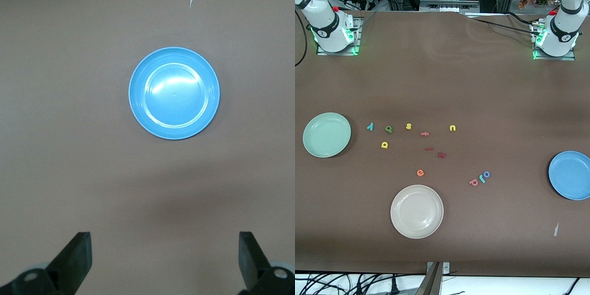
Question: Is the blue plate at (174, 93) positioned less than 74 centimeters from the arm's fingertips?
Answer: yes

